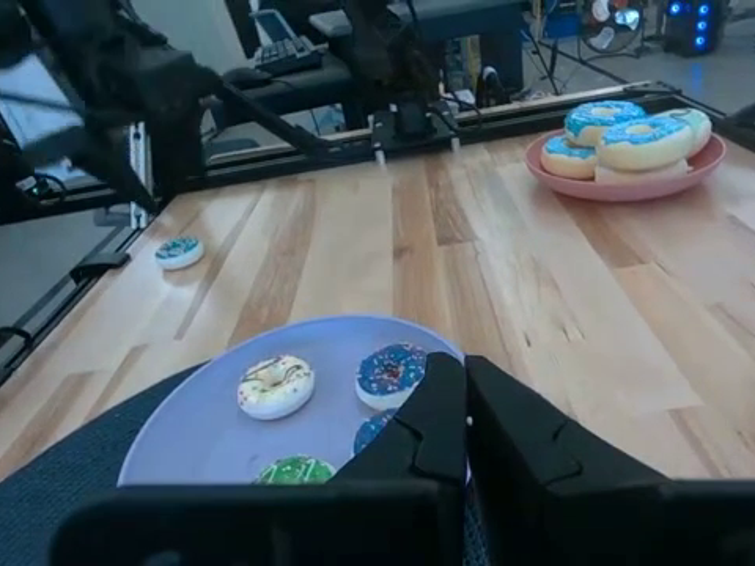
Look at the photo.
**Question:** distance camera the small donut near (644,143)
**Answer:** 44.4 cm

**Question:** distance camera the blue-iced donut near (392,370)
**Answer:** 30.6 cm

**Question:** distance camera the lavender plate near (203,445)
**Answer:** 29.4 cm

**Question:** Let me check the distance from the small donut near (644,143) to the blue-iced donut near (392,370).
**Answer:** 30.8 cm

